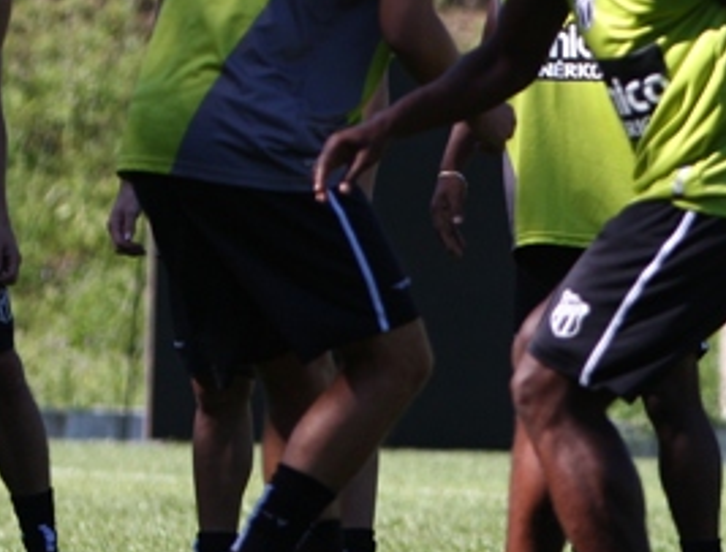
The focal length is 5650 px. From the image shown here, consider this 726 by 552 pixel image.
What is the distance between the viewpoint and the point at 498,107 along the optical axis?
43.9 ft

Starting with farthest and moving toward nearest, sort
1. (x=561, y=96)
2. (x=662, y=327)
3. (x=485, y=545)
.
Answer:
(x=485, y=545)
(x=561, y=96)
(x=662, y=327)

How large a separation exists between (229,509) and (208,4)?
11.2 feet

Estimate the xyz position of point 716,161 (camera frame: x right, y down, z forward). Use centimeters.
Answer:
(72, -23, 1147)

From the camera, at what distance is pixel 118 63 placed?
2195 inches

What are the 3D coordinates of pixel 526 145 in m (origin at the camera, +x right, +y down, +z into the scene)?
(0.44, -0.35, 15.11)

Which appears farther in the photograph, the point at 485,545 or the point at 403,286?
the point at 485,545

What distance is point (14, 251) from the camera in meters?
17.3

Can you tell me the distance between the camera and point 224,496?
51.5 feet

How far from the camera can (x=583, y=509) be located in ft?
37.1

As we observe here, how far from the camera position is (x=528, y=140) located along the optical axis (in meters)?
15.1

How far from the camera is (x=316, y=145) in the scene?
12.3 meters

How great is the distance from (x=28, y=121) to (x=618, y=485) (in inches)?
1634

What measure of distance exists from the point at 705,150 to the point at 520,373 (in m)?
0.60

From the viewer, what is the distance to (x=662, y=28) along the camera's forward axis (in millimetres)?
11561

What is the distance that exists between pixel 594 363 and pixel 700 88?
62cm

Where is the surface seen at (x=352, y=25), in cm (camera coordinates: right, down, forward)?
(-2, -56, 1264)

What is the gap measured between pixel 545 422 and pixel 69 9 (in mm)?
46629

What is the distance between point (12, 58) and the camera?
55.3m

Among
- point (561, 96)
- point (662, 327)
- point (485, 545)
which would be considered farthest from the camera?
point (485, 545)

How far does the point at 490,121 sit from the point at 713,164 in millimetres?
2188

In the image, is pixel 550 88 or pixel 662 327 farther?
pixel 550 88

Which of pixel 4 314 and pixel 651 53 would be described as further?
pixel 4 314
